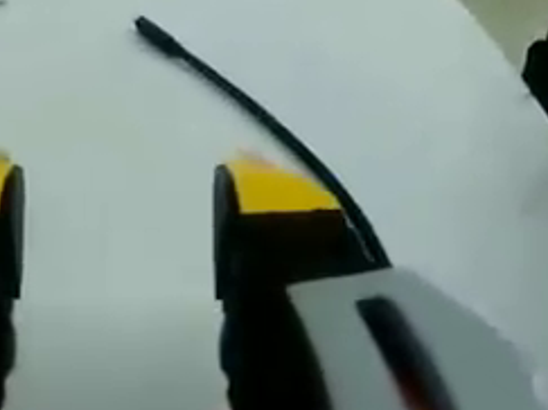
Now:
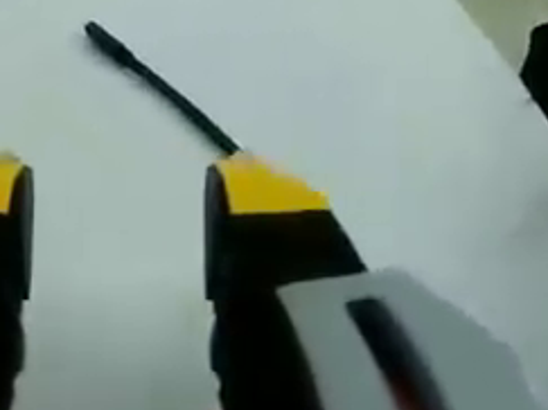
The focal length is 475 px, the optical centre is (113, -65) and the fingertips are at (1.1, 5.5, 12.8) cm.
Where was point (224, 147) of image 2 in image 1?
[272, 135]
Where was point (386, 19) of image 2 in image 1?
[401, 23]
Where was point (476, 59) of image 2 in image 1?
[484, 66]
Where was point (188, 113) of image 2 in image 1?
[246, 106]
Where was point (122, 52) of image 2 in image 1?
[173, 45]
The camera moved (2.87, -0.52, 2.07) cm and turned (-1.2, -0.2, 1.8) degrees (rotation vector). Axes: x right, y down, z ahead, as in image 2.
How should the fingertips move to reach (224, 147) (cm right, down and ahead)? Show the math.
In image 1: (272, 135)
Lens distortion: too large to triangulate
Estimated depth: about 17.2 cm
Right of the camera: about 4.4 cm
Down from the camera: about 8.5 cm
Offset = (right, down, depth) - fingertips = (4.4, 8.5, 17.2) - (1.1, 5.5, 12.8) = (3.3, 3.0, 4.4) cm
Between the fingers? no
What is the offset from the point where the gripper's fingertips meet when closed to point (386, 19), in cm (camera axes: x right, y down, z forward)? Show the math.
In image 1: (401, 23)
Lens distortion: too large to triangulate
Estimated depth: about 25.0 cm
Right of the camera: about 16.5 cm
Down from the camera: about 5.1 cm
Offset = (right, down, depth) - fingertips = (16.5, 5.1, 25.0) - (1.1, 5.5, 12.8) = (15.4, -0.4, 12.2) cm
Between the fingers? no
